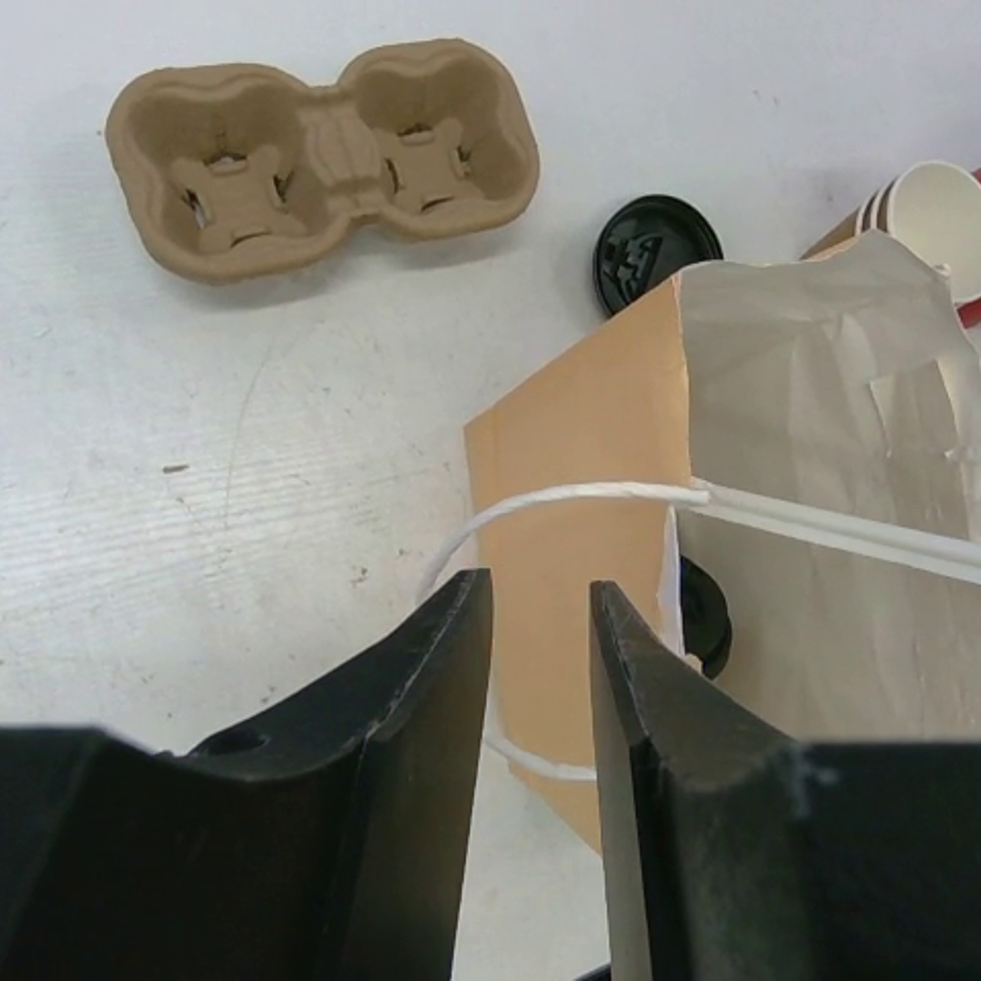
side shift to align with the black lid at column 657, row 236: 5.9 centimeters right
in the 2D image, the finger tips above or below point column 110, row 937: above
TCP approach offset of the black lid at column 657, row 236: 38.0 centimeters
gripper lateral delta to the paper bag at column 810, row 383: 11.0 centimeters right
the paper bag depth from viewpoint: 35.1 centimeters
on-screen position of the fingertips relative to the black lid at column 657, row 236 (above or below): below
